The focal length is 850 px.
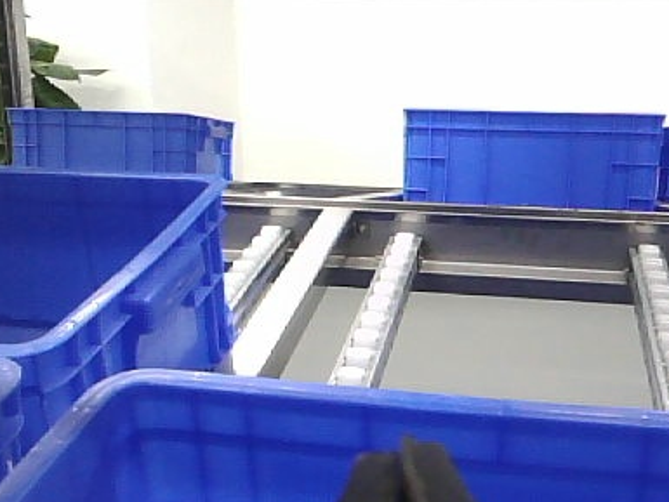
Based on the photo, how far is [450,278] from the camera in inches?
40.87

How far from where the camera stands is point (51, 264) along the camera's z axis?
818 millimetres

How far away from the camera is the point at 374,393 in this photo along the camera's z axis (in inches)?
16.79

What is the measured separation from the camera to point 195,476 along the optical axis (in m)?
0.46

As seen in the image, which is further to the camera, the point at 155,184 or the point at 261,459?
the point at 155,184

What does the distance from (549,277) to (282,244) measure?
0.32 m

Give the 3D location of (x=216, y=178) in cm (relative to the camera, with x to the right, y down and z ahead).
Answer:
(-10.0, -6.2, 74.0)

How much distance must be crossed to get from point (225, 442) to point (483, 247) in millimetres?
632

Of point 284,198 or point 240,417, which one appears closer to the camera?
point 240,417

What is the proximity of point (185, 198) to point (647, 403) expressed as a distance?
0.46 meters

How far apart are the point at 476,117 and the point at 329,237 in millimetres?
445

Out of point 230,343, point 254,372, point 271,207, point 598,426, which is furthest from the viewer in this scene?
point 271,207

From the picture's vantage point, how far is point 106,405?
436 mm

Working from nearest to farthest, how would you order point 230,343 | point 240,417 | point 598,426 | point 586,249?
point 598,426
point 240,417
point 230,343
point 586,249

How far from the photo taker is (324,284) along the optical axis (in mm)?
928

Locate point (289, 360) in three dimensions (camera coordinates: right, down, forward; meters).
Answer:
(-0.043, 0.105, 0.817)

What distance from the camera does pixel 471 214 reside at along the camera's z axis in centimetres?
101.7

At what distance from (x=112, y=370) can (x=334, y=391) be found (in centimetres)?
19.2

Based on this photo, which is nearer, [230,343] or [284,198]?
[230,343]

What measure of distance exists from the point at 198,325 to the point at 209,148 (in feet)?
3.69

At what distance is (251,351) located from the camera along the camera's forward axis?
0.76 meters

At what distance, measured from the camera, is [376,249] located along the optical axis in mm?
1051

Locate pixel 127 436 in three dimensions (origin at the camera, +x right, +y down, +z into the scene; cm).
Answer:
(-10.7, 9.7, 45.1)
